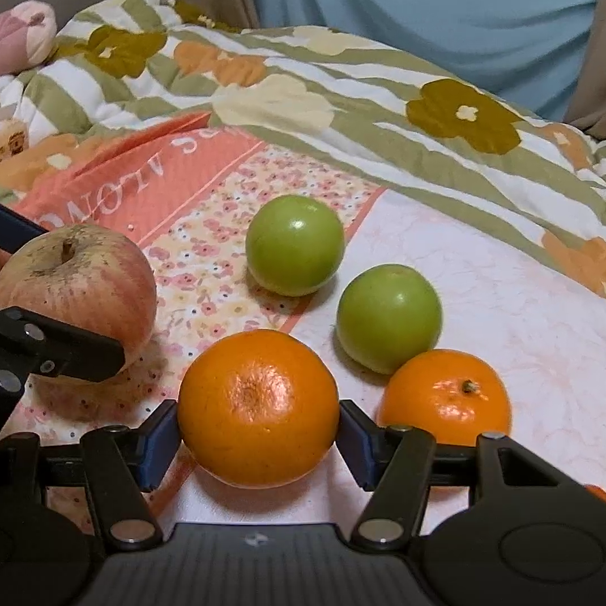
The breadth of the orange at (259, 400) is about 5.0 centimetres.
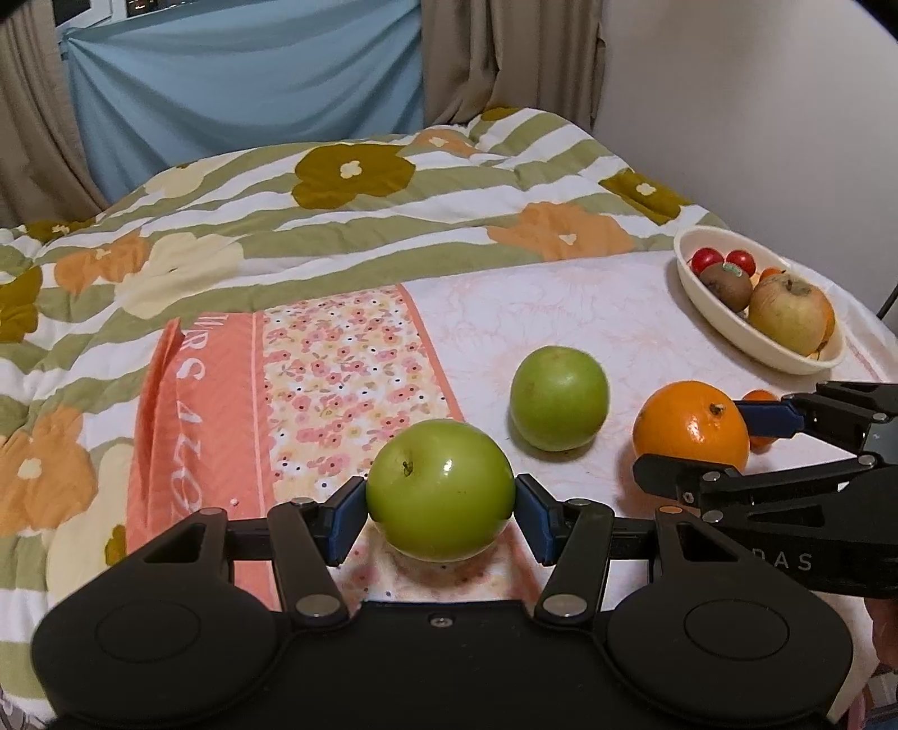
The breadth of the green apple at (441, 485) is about 4.8 centimetres.
